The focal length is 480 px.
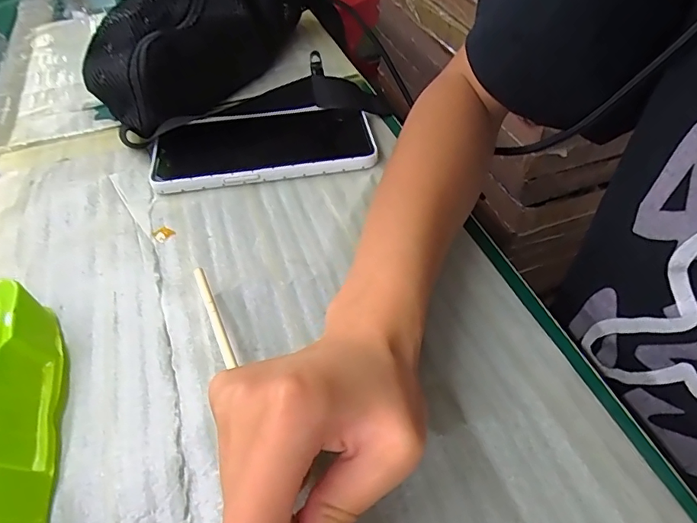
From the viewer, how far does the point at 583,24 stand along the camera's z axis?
0.22 m

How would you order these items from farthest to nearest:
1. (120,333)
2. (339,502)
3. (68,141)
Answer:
(68,141) → (120,333) → (339,502)

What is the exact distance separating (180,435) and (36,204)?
22.0cm

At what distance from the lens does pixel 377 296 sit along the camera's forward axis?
0.21 metres

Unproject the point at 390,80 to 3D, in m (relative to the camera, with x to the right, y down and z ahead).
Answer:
(0.104, -0.451, 1.187)

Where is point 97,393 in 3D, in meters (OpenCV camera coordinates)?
(-0.127, 0.066, 0.240)

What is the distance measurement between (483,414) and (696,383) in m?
0.14

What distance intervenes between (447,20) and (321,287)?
2.400 ft

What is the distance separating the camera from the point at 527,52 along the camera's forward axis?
0.791ft

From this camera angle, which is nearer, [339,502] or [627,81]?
[339,502]

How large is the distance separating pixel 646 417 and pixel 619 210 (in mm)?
134

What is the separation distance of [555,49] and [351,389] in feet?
0.64

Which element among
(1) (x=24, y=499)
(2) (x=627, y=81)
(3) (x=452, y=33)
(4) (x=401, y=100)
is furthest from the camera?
(4) (x=401, y=100)

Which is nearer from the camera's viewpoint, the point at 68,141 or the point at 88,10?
the point at 68,141

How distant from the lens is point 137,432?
0.22 metres

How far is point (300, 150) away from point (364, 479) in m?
0.29

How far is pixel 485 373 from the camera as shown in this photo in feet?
0.78

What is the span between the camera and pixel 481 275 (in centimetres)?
27.7

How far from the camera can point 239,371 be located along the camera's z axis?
0.624ft

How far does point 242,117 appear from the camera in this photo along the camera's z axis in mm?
388

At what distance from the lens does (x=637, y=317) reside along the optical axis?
0.899 feet

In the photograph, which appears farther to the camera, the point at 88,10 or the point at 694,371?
the point at 88,10

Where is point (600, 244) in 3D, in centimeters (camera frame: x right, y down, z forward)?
(15.1, -1.0, 28.5)
